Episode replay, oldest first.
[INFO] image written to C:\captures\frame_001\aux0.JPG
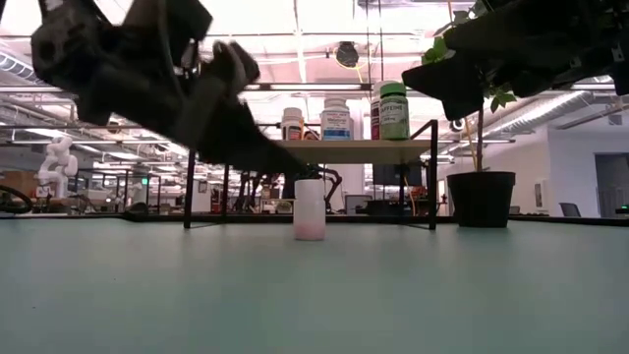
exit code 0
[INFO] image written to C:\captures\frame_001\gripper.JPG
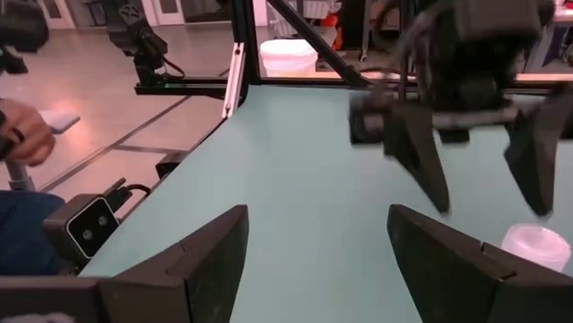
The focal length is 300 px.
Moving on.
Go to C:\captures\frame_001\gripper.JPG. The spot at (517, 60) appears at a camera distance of 8 inches.
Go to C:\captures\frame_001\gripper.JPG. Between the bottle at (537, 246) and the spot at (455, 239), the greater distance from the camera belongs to the bottle at (537, 246).
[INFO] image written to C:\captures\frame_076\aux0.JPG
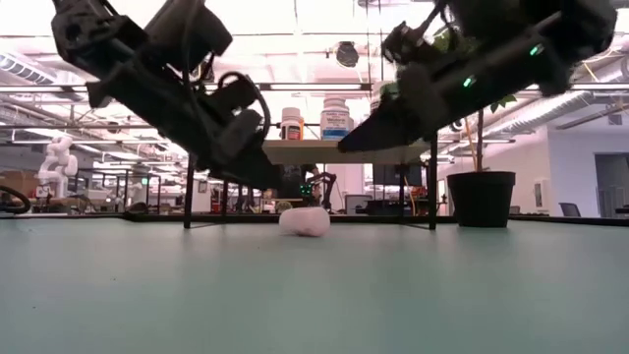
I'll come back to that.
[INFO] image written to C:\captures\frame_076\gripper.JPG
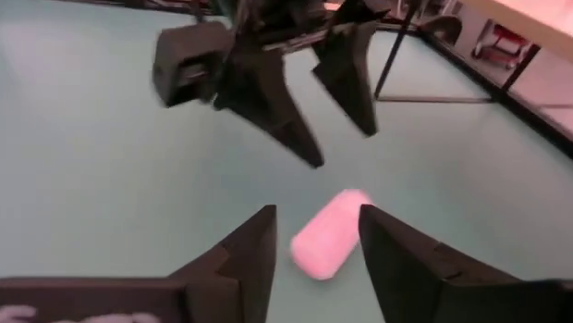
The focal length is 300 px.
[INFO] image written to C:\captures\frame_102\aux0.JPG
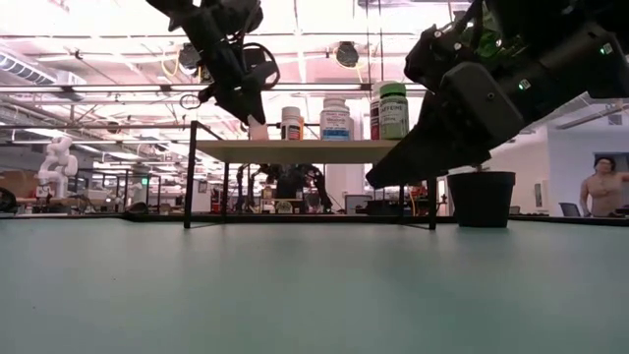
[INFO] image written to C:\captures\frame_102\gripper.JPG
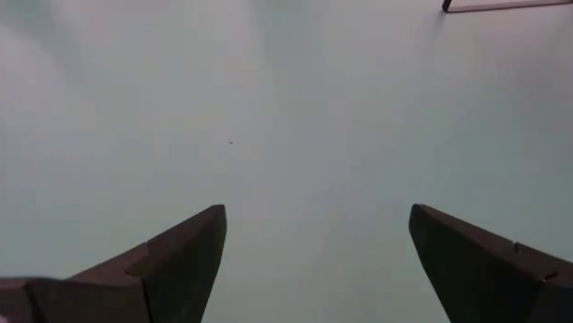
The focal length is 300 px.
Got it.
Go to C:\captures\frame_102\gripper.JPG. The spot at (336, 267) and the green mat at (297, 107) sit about 5 inches from each other.
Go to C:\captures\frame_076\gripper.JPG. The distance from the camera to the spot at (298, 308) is 7 inches.
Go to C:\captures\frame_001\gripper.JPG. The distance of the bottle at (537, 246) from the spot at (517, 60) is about 5 inches.
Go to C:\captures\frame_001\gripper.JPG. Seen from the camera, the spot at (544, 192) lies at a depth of 7 inches.
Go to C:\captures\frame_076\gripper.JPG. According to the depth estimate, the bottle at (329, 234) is 7 inches from the camera.
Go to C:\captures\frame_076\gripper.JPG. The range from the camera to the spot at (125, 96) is 12 inches.
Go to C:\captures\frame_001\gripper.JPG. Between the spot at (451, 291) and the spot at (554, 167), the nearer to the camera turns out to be the spot at (451, 291).
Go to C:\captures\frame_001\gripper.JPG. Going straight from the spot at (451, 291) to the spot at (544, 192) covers 7 inches.
